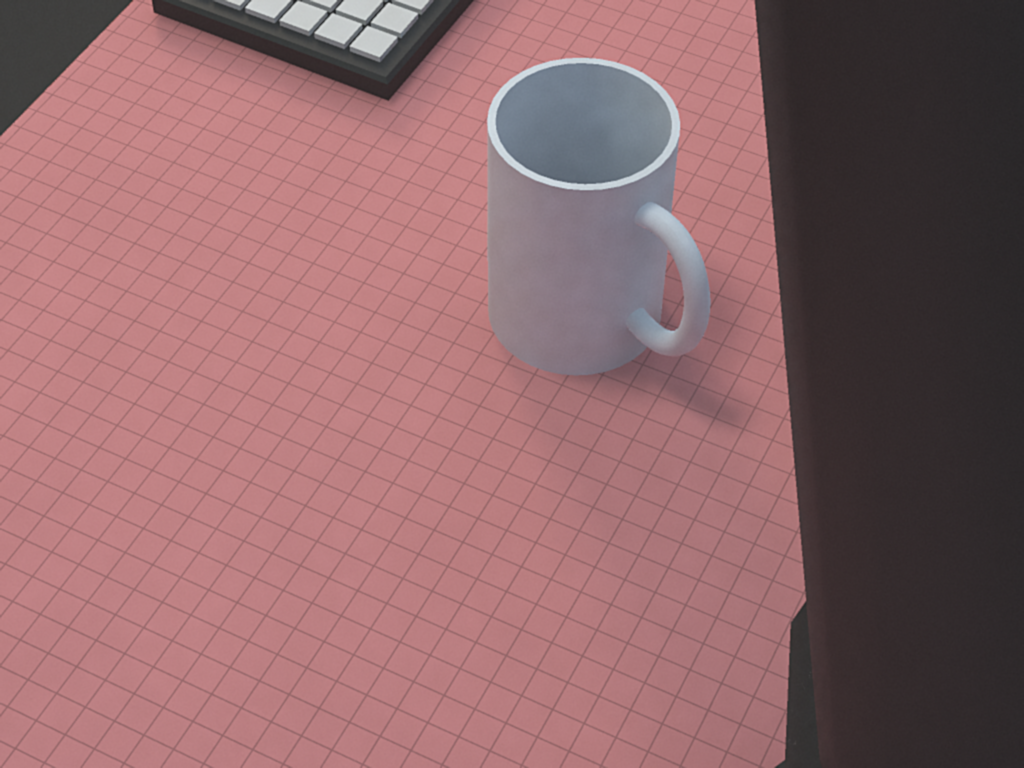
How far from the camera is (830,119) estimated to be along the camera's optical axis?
315 millimetres

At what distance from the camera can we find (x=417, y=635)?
701mm

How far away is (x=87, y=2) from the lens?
73.05 inches

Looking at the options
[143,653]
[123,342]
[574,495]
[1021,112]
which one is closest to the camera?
[1021,112]

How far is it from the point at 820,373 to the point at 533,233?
0.361 metres

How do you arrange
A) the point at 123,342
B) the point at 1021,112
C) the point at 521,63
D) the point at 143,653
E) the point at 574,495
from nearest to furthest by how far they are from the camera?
the point at 1021,112 < the point at 143,653 < the point at 574,495 < the point at 123,342 < the point at 521,63

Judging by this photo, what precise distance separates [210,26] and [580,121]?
0.228 m

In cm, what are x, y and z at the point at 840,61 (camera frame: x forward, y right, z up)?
(30.3, 5.2, 5.1)

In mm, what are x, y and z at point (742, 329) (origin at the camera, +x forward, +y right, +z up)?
(797, 95, 23)

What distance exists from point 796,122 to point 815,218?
0.021 m

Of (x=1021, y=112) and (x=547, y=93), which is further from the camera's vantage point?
(x=547, y=93)

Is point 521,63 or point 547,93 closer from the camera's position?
point 547,93

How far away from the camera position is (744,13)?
92.5cm

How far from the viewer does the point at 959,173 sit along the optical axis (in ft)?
1.006

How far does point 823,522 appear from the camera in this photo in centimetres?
41.0

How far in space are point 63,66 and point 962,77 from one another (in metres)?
1.602

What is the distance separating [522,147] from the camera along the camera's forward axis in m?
0.765

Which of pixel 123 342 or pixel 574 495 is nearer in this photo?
pixel 574 495

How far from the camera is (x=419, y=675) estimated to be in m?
0.691

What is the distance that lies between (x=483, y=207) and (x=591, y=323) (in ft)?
0.357

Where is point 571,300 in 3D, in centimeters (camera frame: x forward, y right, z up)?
(74.6, 2.3, 3.2)

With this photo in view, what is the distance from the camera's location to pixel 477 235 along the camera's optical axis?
2.722ft

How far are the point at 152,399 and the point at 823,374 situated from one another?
449mm
